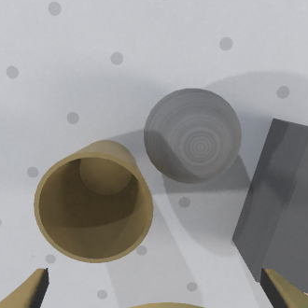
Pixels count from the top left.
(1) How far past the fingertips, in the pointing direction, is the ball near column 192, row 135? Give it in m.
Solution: 0.048 metres.
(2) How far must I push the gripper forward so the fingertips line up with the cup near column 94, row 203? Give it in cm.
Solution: 9.2 centimetres.
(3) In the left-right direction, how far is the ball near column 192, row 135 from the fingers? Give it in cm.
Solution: 2.5 centimetres to the right.
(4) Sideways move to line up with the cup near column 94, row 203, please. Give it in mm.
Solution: 41 millimetres to the left.
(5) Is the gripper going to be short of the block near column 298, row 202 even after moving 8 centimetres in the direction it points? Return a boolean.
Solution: False
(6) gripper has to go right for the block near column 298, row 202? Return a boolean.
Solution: True
